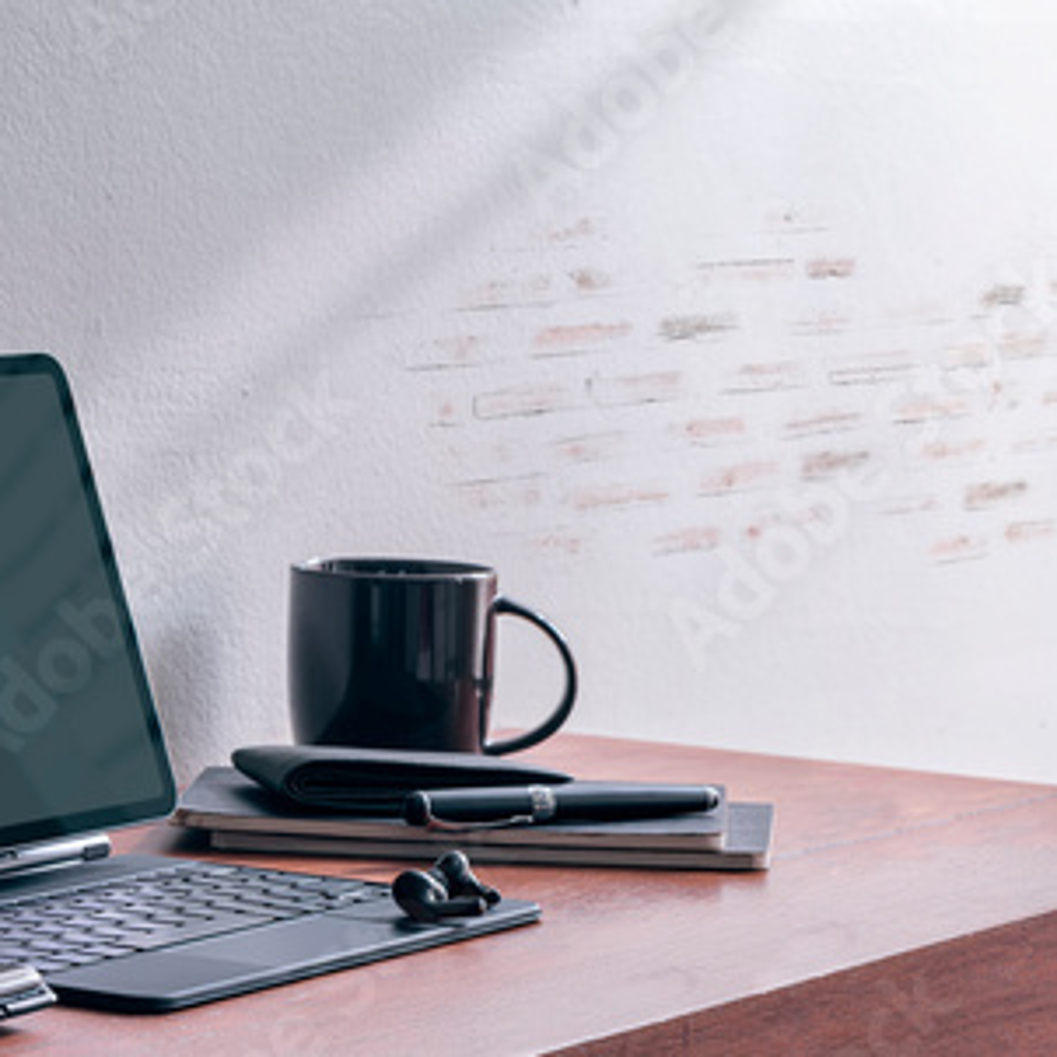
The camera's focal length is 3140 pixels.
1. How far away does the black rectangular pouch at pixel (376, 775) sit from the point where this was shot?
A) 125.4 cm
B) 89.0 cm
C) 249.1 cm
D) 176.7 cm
A
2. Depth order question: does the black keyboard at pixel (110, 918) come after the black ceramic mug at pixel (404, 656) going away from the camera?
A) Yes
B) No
B
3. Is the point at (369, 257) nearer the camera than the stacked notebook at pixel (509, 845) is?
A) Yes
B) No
B
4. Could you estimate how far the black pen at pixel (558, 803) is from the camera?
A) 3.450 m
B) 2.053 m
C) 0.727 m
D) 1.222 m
D
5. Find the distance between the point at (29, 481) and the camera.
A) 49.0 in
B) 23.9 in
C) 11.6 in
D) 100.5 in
A
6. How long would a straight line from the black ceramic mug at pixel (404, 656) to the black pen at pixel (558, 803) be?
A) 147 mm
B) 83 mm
A
